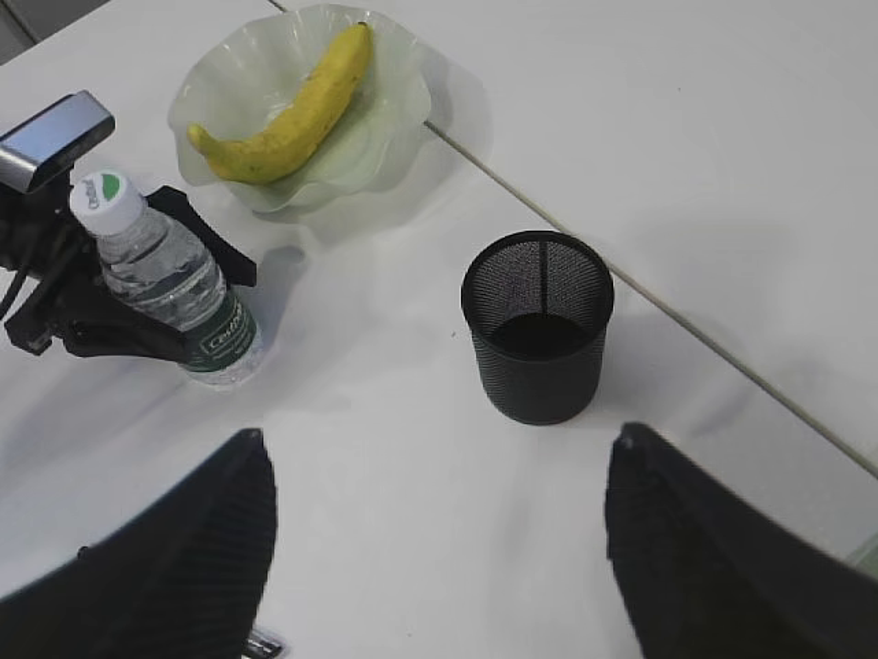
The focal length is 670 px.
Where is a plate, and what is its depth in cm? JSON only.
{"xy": [242, 99], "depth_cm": 60.5}
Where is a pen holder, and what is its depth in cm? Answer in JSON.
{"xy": [537, 327], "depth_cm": 46.6}
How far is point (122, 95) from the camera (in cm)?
67.5
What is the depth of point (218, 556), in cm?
9.3
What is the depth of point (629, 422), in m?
0.431
